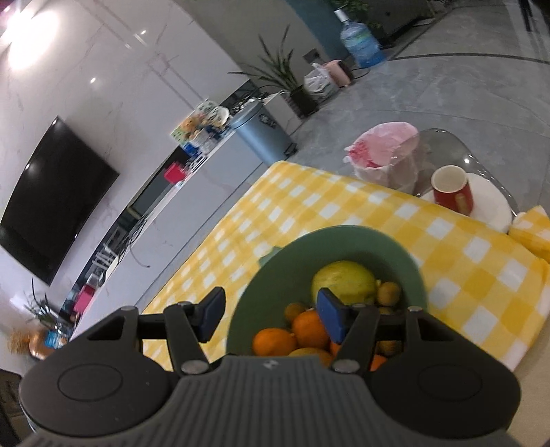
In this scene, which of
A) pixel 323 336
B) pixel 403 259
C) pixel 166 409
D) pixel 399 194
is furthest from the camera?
pixel 399 194

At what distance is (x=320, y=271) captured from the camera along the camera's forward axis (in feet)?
0.839

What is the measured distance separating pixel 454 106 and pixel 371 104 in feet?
1.894

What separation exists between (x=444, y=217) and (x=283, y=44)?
212.8cm

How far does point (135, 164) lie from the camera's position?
167.6 cm

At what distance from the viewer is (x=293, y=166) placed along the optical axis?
0.561m

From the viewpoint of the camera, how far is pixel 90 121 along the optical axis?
1.395 metres

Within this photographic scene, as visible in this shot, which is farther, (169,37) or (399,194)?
(169,37)

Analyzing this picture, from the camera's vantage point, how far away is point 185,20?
4.467 feet

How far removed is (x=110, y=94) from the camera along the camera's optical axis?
1.386 m

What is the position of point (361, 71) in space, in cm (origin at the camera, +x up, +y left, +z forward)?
(135.9, -76.0, 179.9)

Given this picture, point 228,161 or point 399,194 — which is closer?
point 399,194

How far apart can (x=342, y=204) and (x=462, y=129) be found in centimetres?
87.3

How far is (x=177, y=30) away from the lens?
4.533 feet

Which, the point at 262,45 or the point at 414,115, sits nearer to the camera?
the point at 414,115

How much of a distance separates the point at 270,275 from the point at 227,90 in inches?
73.24

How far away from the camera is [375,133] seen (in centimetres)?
75.9

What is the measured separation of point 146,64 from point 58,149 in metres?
0.876

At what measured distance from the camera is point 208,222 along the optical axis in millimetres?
1759

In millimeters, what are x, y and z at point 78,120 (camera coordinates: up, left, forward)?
(801, 1398, 1347)

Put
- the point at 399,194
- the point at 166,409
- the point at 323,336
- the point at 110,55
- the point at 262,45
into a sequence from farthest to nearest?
the point at 262,45 > the point at 110,55 > the point at 399,194 > the point at 323,336 > the point at 166,409

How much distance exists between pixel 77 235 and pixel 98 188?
0.432 meters

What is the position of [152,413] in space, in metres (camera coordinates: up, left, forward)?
(-0.039, 0.026, 0.041)
